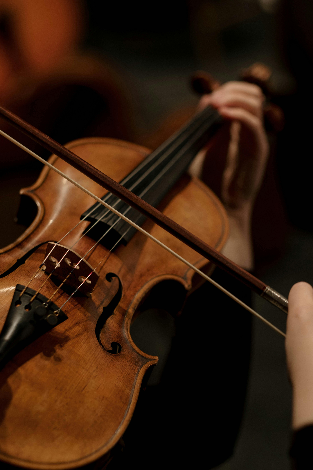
depth to the violin bridge near (70, 268) = 21.5 cm.
the violin bridge near (70, 268) estimated length = 3.9 cm.
